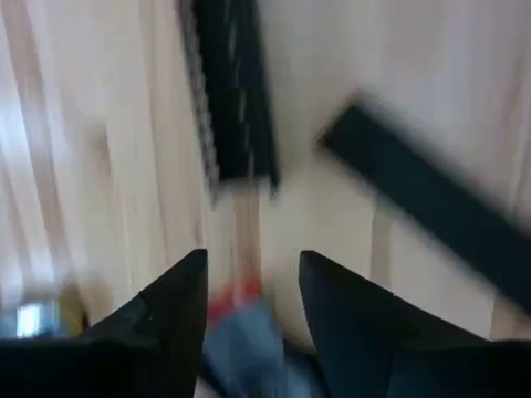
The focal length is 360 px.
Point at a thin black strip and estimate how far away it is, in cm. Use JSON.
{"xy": [522, 269], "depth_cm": 26.5}
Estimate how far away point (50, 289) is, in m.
0.403
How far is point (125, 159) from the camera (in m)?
0.335
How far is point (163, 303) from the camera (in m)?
0.070
